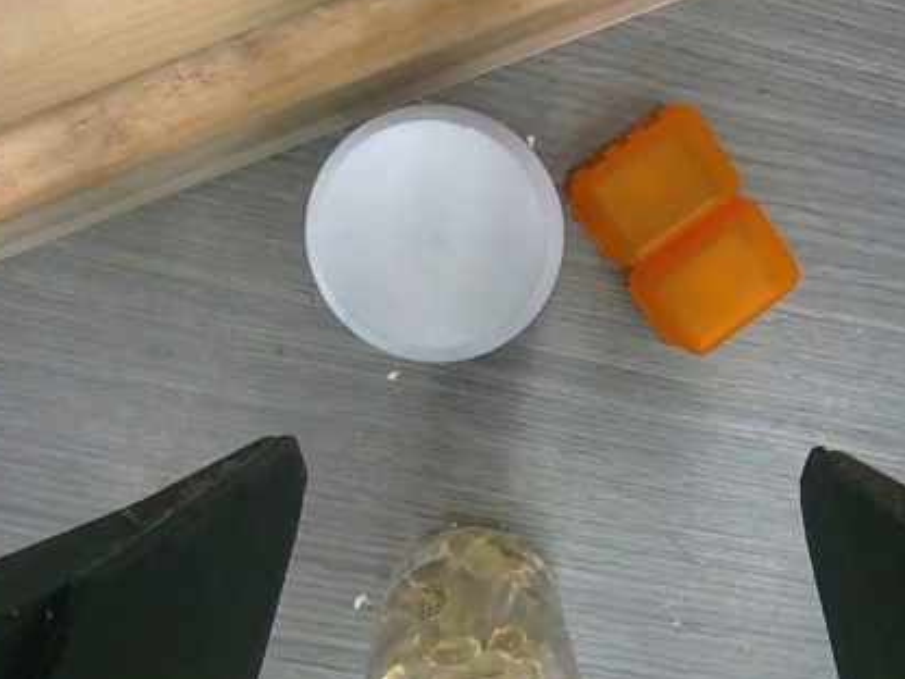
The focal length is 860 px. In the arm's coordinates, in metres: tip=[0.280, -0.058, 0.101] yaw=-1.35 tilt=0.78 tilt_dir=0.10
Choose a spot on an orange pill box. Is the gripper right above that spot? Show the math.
Orange pill box: pixel (660, 207)
Spot straight below the gripper: (512, 393)
Error right in the picture ≈ 0.034 m
Error up in the picture ≈ 0.049 m
Picture right, in the arm's axes = (cos(yaw), sin(yaw)) = (cos(-1.35), sin(-1.35)) = (0.219, -0.976)
Picture up, in the arm's axes = (-sin(yaw), cos(yaw)) = (0.976, 0.219)
Move = error right × picture right + error up × picture up = 0.034 × (0.219, -0.976) + 0.049 × (0.976, 0.219) = (0.055, -0.022) m
Target = tip + move = (0.280, -0.058) + (0.055, -0.022) = (0.335, -0.080) m
Length of the move = √(0.055² + (-0.022)²) = 0.059 m
Lined up (within 0.02 m)? 0.059 ≥ 0.02, so no
